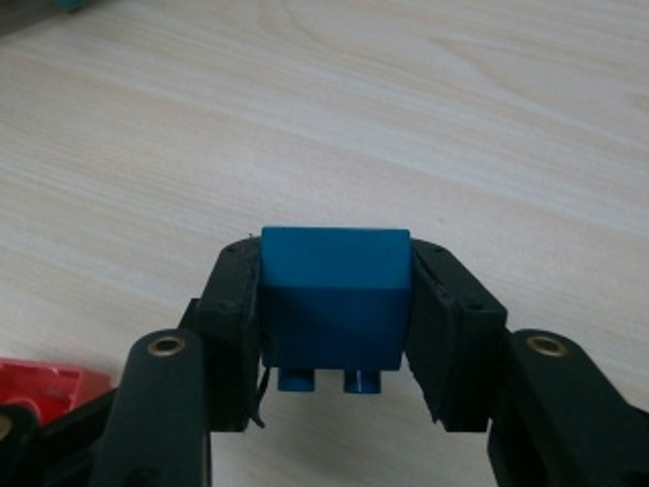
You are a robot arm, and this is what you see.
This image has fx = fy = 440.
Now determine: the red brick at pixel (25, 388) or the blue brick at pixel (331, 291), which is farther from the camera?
That would be the red brick.
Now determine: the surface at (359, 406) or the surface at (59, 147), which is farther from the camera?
That would be the surface at (59, 147).
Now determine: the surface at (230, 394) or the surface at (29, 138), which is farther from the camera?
That would be the surface at (29, 138).
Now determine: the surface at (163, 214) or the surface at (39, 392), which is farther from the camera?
That would be the surface at (163, 214).
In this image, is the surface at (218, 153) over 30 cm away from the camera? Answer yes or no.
No.
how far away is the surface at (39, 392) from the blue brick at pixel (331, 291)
Just about 9.8 cm.
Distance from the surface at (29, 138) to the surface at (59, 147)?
approx 1.4 cm
